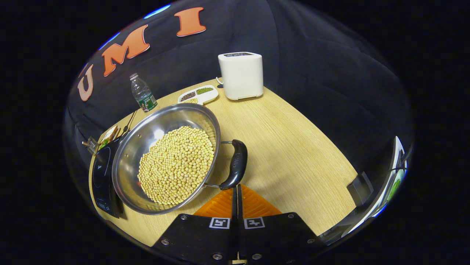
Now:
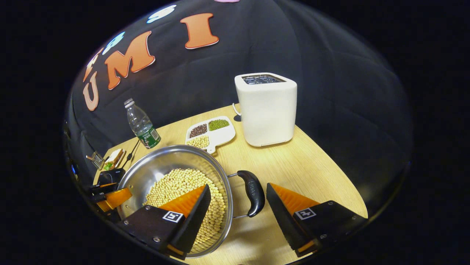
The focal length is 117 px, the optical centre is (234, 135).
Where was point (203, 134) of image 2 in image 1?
[192, 97]
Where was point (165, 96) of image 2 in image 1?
[157, 75]
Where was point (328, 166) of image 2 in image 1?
[293, 113]
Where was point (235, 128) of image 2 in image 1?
[218, 91]
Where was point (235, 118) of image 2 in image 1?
[218, 86]
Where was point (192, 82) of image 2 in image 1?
[181, 62]
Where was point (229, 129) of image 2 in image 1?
[213, 92]
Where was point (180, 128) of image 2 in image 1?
[170, 99]
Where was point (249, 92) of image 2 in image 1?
[226, 61]
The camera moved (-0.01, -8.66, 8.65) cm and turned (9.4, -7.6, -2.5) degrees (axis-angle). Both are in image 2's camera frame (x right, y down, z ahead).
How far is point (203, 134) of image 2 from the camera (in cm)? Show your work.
Match in image 1: (192, 97)
Lens distortion: too large to triangulate
Depth by eye ≈ 33.9 cm
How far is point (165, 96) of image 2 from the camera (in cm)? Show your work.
Match in image 1: (157, 75)
Lens distortion: too large to triangulate
Depth by eye ≈ 46.9 cm
